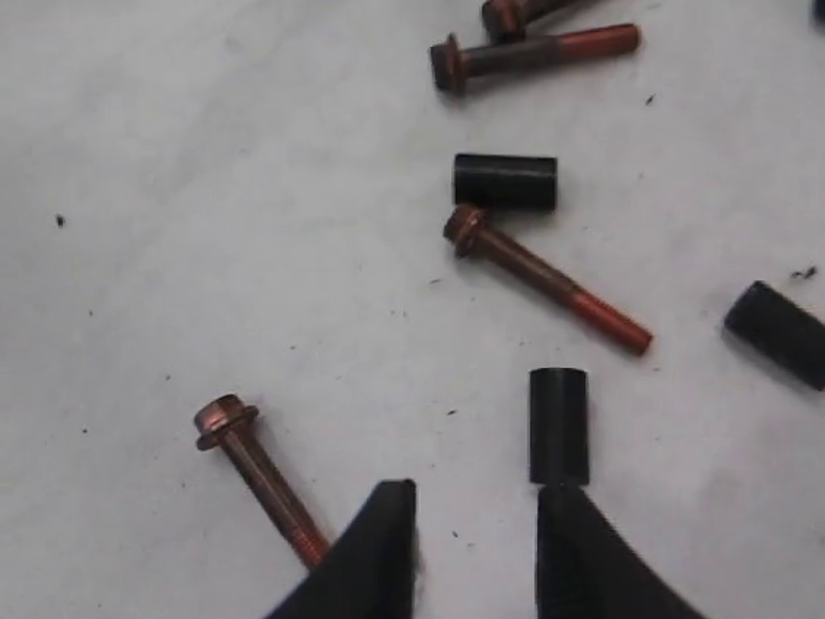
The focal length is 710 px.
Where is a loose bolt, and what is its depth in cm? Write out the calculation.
Location: (263, 473)
Edge pixels: (207, 405), (326, 537)
Size in the image = √((326 - 207)² + (537 - 405)²) = 178 px
Real size ≈ 5.3 cm
Depth = focal length · real size / size in the image = 710 · 5.3 / 178 = 21.1 cm
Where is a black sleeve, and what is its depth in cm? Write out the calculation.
Location: (557, 427)
Edge pixels: (529, 427), (587, 427)
Size in the image = 587 - 529 = 58 px
Real size ≈ 1.7 cm
Depth = focal length · real size / size in the image = 710 · 1.7 / 58 = 20.8 cm
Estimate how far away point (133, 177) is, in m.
0.244
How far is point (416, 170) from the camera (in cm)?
24.1
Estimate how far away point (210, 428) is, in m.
0.210
